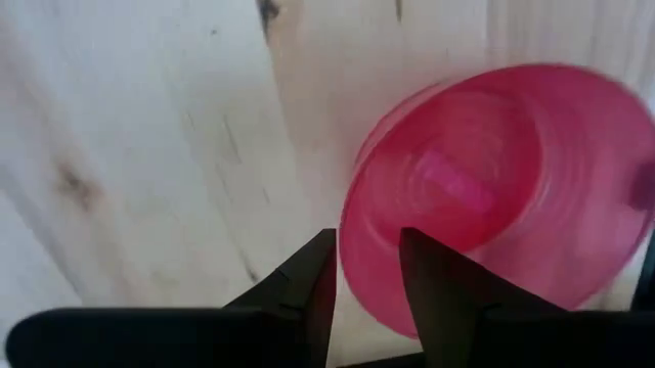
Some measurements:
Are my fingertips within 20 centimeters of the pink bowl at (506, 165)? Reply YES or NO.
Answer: YES
